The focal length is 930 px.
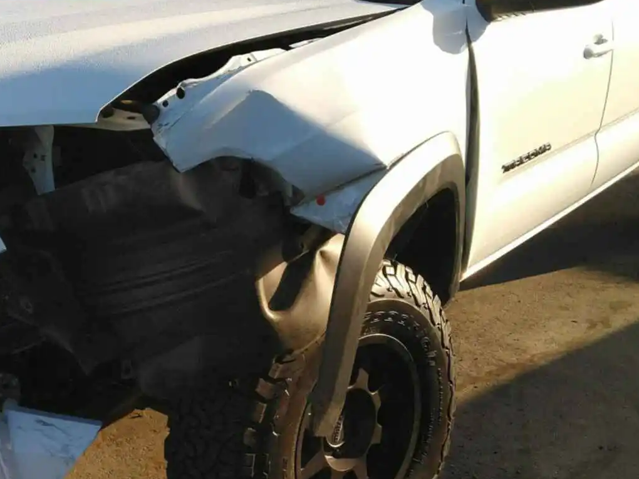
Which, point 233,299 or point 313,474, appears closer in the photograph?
point 233,299

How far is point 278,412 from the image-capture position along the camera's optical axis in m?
2.08

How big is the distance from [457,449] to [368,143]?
58.5 inches

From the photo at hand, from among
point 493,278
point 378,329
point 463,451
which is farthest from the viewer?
point 493,278

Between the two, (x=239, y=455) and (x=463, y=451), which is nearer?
(x=239, y=455)

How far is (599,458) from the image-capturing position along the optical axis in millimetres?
3196

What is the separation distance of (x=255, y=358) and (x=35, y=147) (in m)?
0.65

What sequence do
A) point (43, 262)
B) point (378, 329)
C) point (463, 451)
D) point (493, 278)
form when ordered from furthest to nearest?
point (493, 278), point (463, 451), point (378, 329), point (43, 262)

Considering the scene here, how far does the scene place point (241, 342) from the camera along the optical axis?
190 centimetres

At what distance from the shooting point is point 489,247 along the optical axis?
312 cm

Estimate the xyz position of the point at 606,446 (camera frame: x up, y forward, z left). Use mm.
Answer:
(-714, 3266, -982)

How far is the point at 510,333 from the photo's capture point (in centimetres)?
416

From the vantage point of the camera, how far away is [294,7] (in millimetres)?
2500

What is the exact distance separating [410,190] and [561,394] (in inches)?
66.3

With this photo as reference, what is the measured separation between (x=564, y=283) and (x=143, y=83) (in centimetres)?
327

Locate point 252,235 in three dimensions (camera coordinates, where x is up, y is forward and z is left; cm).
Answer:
(1, 186, 14)

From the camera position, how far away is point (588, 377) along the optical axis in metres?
3.77

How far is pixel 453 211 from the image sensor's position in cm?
269

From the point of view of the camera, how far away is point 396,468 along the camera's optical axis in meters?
2.58

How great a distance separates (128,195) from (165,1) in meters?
0.94

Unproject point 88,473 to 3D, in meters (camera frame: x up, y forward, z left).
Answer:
(-0.77, 2.99, 0.76)

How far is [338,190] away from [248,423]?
554mm

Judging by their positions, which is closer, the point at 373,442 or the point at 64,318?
the point at 64,318
